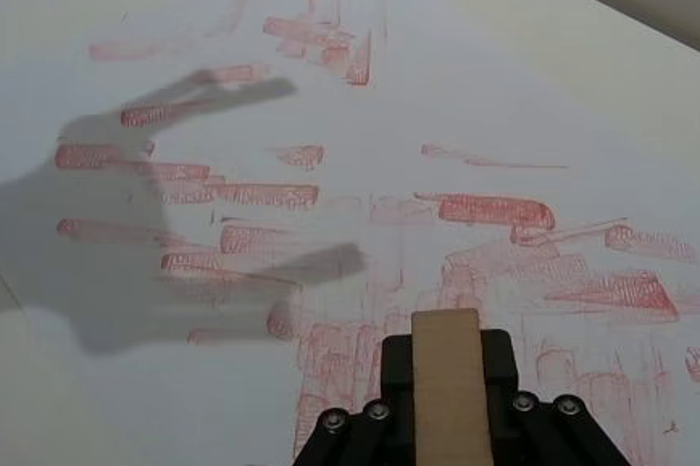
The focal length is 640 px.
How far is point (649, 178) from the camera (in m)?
0.251
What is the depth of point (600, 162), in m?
0.254
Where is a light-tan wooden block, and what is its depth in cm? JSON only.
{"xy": [447, 392], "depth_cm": 14.7}
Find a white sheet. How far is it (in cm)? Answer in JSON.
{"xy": [221, 129], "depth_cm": 24.3}
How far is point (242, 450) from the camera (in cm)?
17.1
